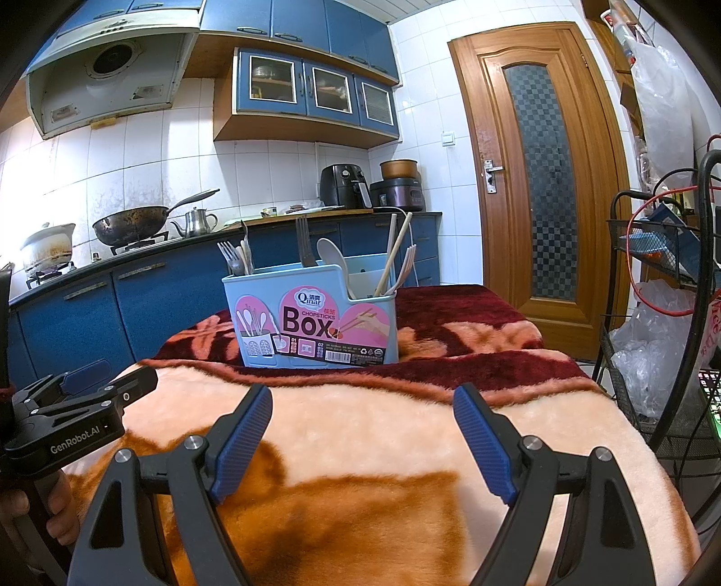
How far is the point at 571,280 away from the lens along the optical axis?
1084 millimetres

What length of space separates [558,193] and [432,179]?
766 mm

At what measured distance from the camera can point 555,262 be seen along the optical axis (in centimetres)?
112.0

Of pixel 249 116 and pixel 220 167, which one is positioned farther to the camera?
pixel 220 167

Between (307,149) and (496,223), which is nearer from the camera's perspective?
(496,223)

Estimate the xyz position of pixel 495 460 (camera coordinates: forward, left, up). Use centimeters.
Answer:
(7.0, -4.2, -4.6)

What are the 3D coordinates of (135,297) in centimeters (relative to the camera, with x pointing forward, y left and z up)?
(58.5, 63.6, 4.3)

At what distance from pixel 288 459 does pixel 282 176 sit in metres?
1.51

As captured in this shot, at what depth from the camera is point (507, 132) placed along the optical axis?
1.03 meters

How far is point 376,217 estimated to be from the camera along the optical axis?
1.20 meters

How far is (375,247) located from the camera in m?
1.23

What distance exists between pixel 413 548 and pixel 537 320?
1464 millimetres

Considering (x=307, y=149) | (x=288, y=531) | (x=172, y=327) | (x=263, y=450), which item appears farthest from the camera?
(x=307, y=149)

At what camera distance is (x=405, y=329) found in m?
0.36

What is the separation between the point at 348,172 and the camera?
127.2 cm

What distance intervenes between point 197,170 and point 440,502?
1.46 meters

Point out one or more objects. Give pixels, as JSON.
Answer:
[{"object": "black wire rack", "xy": [663, 289]}]

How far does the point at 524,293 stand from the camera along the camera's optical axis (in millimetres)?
1265
